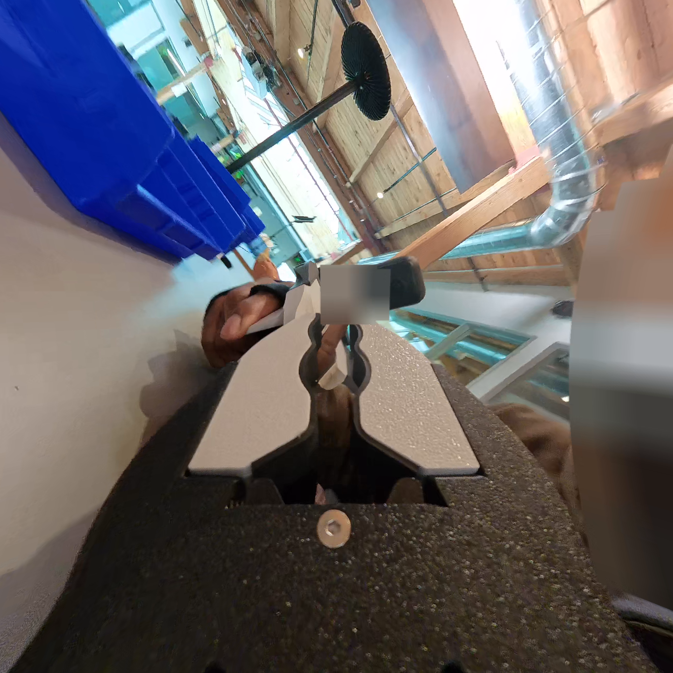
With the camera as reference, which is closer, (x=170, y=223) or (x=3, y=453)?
(x=3, y=453)

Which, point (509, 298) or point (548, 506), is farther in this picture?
point (509, 298)

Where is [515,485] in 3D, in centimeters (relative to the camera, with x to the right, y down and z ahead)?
(3.8, 3.2, 6.0)

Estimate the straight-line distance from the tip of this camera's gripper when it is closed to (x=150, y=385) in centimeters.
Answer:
12.6

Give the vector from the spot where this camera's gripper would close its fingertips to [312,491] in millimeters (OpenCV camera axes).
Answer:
(-26, 178, 163)

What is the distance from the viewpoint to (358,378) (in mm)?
104

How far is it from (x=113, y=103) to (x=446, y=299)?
14.657 ft

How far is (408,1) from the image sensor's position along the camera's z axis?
183.6cm

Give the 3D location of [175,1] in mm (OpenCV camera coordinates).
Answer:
(-2729, -5693, 4795)

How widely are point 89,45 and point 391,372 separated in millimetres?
334

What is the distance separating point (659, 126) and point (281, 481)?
2.96 m

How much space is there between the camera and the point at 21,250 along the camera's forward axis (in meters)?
0.15

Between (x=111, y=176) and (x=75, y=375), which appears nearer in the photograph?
(x=75, y=375)

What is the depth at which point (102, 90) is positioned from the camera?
0.713 feet

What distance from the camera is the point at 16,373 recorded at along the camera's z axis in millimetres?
111

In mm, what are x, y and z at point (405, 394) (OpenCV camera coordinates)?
(20, 17, 82)

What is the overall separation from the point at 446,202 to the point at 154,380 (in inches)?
164.37

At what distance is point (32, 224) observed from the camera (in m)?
0.17

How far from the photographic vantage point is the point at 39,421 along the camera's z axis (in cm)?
10.7

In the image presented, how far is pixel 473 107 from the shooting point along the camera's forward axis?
2025 mm

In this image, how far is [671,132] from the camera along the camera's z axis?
1738 mm

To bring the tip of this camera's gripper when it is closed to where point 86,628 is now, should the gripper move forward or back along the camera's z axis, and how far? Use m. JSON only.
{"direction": "back", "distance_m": 0.105}

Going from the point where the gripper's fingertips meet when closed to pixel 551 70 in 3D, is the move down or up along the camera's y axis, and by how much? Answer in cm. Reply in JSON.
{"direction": "up", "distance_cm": 136.4}

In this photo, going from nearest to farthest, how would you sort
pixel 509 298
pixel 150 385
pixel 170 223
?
pixel 150 385 < pixel 170 223 < pixel 509 298

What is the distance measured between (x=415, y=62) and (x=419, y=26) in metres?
0.20

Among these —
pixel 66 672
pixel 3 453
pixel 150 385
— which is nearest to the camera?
pixel 66 672

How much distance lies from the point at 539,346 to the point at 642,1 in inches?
82.71
